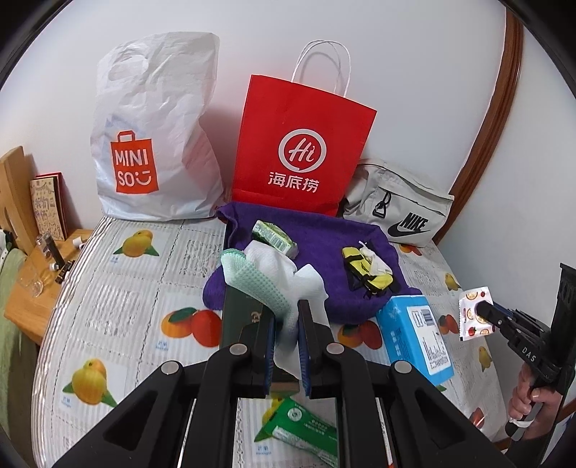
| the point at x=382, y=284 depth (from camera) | 0.353 m |
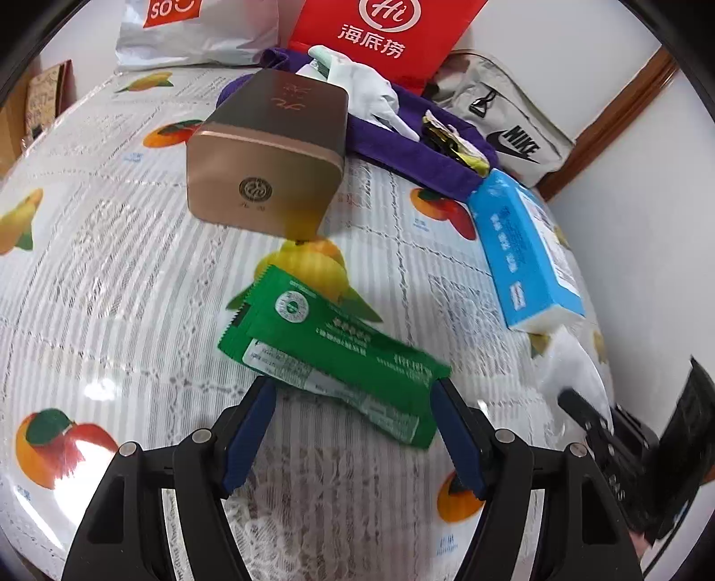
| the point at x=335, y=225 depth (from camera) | 0.181 m |
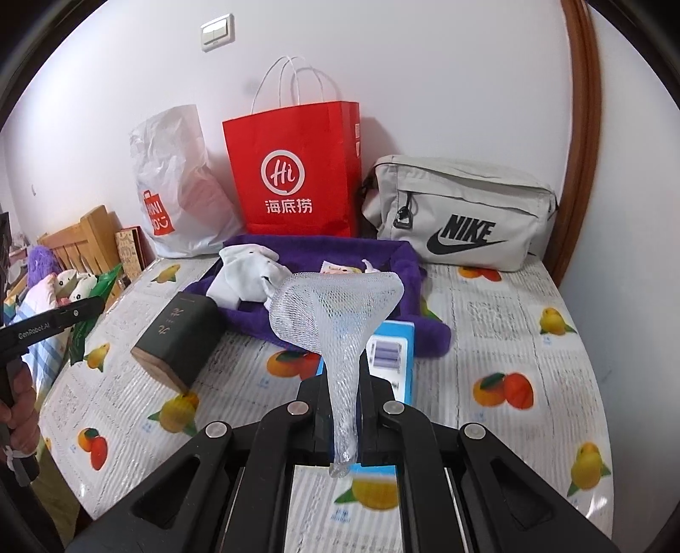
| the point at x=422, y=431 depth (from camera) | 0.066 m |
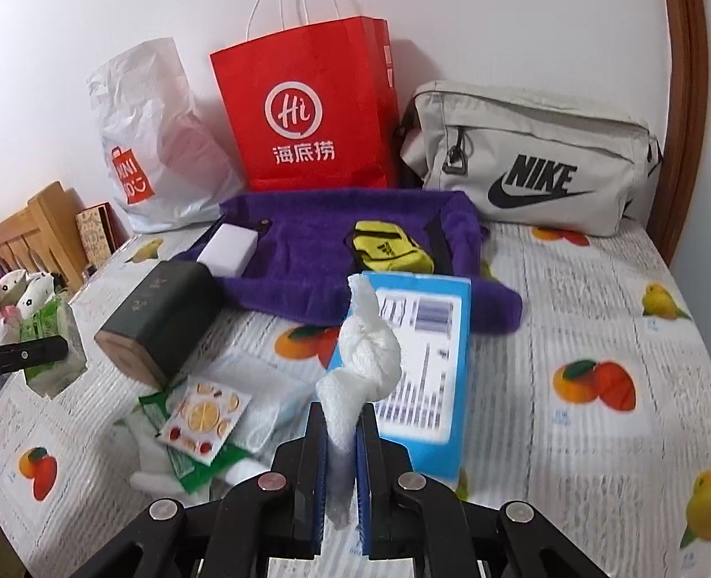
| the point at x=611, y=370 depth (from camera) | 0.240 m |
